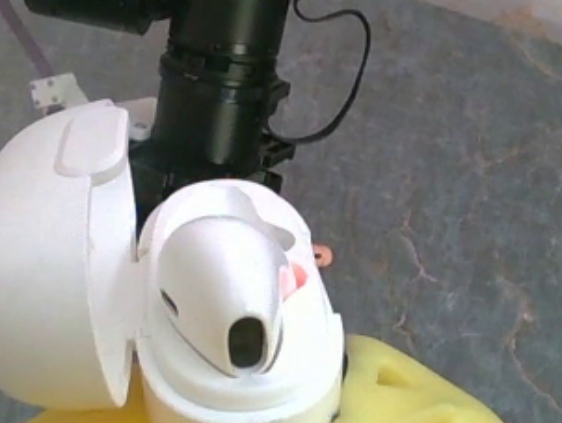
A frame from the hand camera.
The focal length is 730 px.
Tell me the distance from the viewpoint to the seated earbud seen at [240, 304]. In m, please.
=> Around 0.067 metres.
Can you tell me whether the point at [120, 306] or the point at [107, 66] is closer to the camera?
=> I'd say the point at [120, 306].
What distance separates the white charging case seen at [60, 276] from the camera? In m, please.
=> Approximately 0.061 metres.
How much distance separates the camera from the point at [508, 192]? In m, please.
=> 0.540 metres, roughly.
Quick one: depth of the point at [49, 200]? In m, please.
=> It's about 0.067 metres away.
Less than 0.04 metres from the camera: is that where the point at [84, 194] is? Answer yes or no.
=> No
